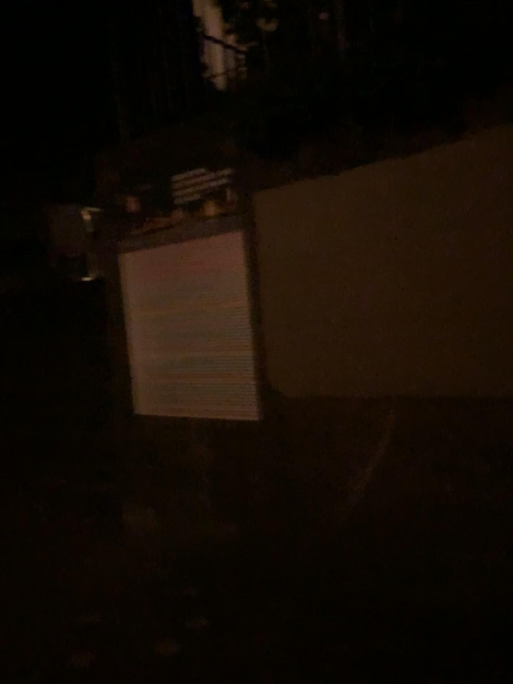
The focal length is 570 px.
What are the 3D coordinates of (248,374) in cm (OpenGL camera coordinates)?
(-3, -19, -272)

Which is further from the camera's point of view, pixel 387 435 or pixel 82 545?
pixel 82 545

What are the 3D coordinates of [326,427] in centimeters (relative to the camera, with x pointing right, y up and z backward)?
(31, -40, -249)

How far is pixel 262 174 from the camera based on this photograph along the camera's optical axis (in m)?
2.57

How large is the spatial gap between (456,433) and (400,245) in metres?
0.74

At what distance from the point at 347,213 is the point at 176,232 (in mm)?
946

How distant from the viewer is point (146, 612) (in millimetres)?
2742

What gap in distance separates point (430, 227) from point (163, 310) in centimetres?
144

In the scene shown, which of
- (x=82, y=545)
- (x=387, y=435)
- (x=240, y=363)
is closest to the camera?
(x=387, y=435)

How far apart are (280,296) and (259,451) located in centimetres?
74

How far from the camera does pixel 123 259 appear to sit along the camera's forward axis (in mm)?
3135

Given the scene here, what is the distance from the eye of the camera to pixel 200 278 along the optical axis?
2834mm

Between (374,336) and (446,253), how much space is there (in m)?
0.43

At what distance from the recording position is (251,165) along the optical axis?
102 inches

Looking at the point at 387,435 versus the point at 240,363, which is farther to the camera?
the point at 240,363

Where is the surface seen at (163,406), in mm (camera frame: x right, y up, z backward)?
(-492, -382, -3064)

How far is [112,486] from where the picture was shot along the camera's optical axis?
338cm

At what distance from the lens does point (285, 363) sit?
8.52ft

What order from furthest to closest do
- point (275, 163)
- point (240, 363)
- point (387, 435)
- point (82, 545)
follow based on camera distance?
1. point (82, 545)
2. point (240, 363)
3. point (275, 163)
4. point (387, 435)

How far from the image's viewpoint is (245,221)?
2.65 m

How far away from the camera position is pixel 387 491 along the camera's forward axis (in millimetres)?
2352

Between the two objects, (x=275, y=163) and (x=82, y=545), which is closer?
(x=275, y=163)

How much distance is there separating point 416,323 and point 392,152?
2.19 ft
